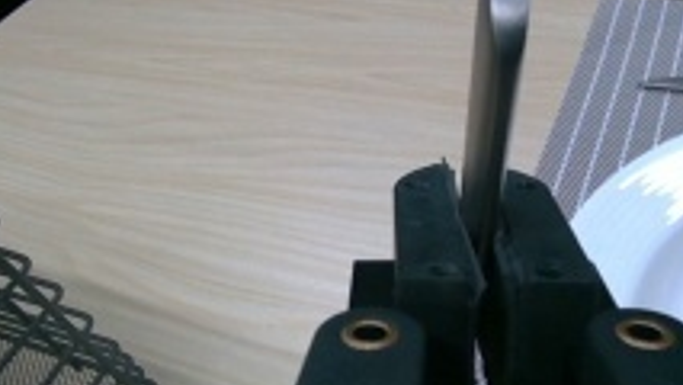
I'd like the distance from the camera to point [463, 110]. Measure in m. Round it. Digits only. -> 0.37
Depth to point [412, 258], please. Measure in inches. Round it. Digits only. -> 3
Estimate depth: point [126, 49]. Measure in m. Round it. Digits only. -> 0.52
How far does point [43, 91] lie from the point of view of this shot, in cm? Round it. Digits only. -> 51
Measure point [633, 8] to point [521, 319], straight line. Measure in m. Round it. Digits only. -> 0.37
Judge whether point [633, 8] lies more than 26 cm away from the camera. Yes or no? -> Yes.
